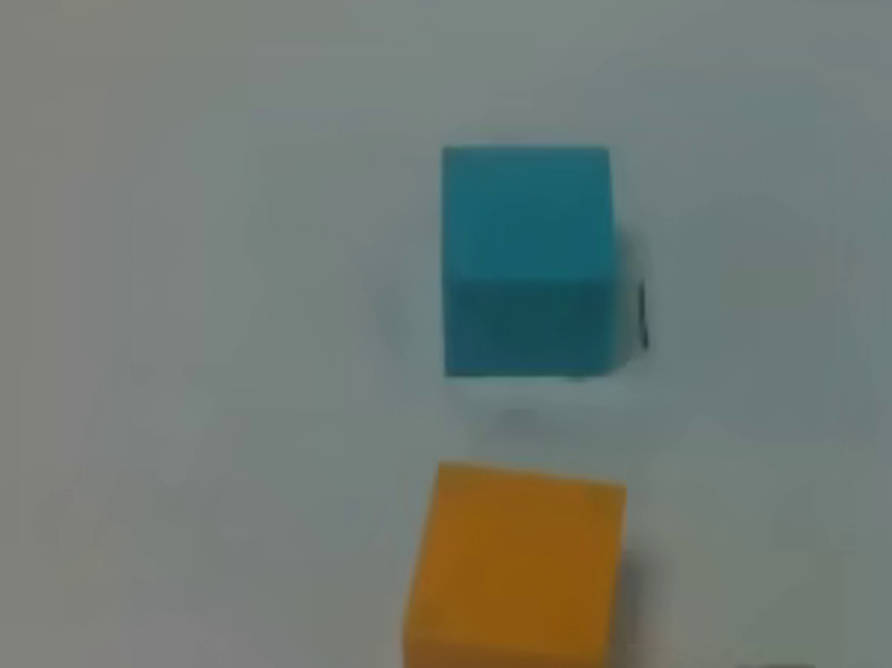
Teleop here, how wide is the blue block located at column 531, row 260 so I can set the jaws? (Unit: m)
0.04 m.
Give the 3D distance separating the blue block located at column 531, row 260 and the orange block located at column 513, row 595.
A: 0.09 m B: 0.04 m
A
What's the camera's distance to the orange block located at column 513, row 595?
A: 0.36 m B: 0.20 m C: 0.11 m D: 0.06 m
A
